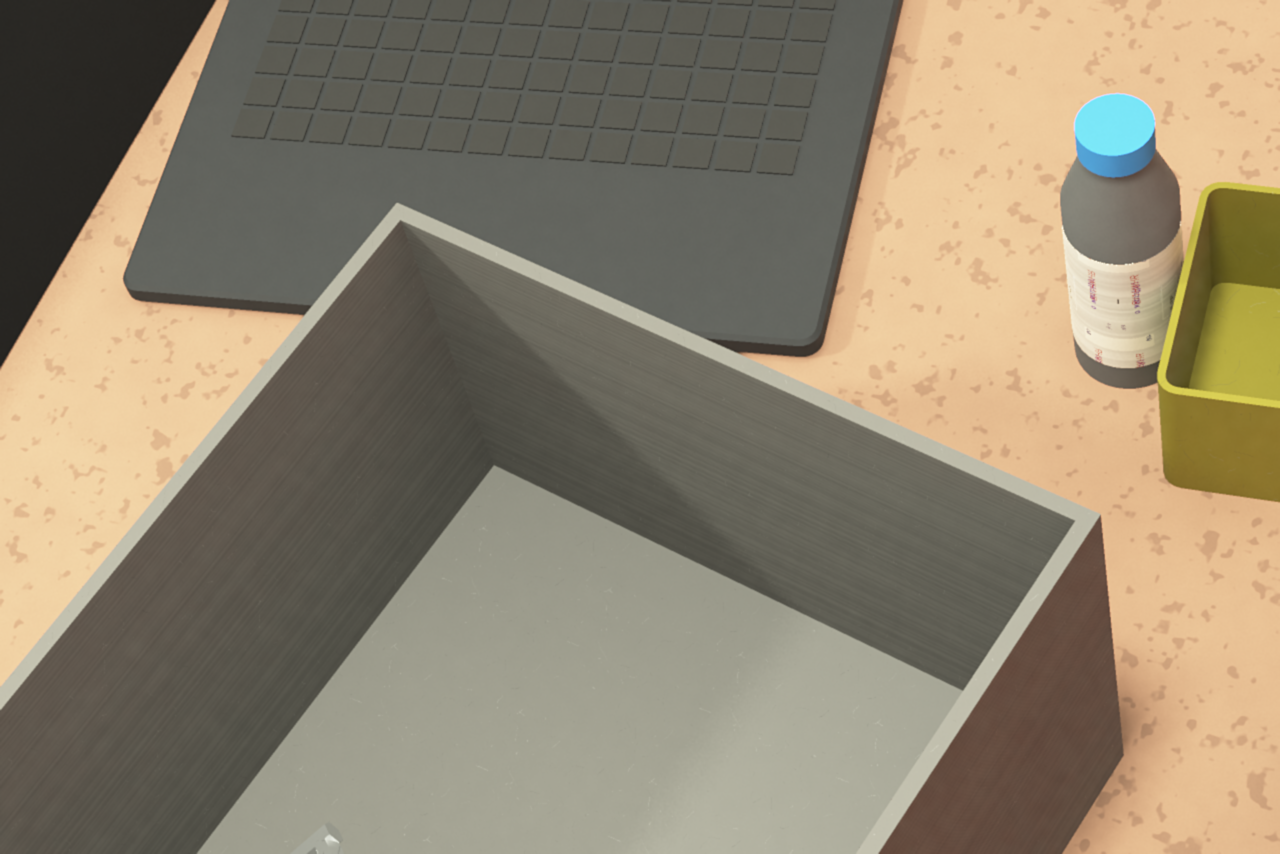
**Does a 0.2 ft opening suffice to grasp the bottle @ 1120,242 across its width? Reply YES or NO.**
YES

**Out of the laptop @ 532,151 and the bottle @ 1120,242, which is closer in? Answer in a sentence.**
From the camera's viewpoint, the closer of the laptop @ 532,151 and the bottle @ 1120,242 is the bottle.

